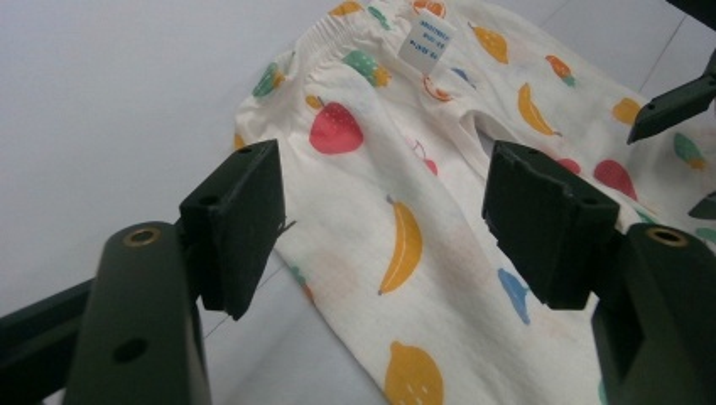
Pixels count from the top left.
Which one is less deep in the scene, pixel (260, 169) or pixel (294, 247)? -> pixel (260, 169)
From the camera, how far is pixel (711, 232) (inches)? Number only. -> 9
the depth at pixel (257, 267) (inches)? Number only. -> 4
